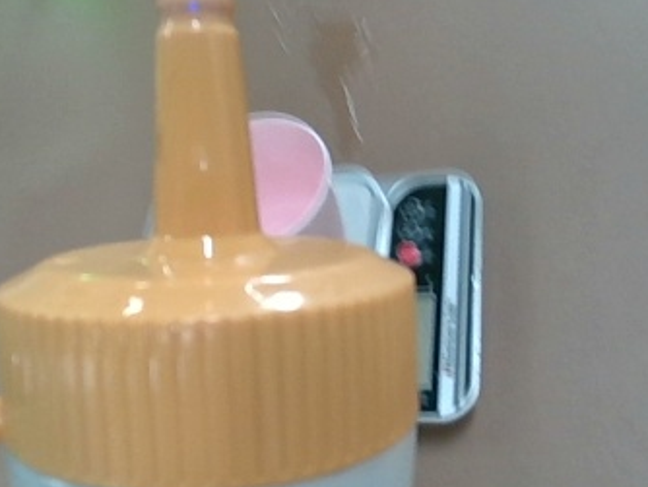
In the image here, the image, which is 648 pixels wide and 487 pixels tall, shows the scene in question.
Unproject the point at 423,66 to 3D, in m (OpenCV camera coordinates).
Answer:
(0.067, -0.118, 0.516)

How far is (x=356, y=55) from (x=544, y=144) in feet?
0.522

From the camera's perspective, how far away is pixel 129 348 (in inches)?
2.47

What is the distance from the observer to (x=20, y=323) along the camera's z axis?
0.222 ft

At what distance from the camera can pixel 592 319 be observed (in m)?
0.387

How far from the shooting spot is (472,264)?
0.403 m

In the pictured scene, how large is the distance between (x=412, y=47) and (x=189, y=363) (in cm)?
49.3

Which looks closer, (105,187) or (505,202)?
(505,202)

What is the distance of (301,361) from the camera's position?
0.066m

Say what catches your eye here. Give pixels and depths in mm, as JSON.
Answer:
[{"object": "pink cup", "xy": [295, 171], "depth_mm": 342}]

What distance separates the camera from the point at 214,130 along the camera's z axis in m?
0.077

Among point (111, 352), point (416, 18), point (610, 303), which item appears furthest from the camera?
point (416, 18)

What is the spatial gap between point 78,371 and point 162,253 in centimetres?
1.5

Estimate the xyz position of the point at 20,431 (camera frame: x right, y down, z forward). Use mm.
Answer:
(-29, 18, 69)

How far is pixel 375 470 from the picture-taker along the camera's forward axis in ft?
0.246

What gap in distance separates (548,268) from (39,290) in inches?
14.53

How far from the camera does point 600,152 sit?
1.437 ft

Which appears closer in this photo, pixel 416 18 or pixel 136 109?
pixel 416 18
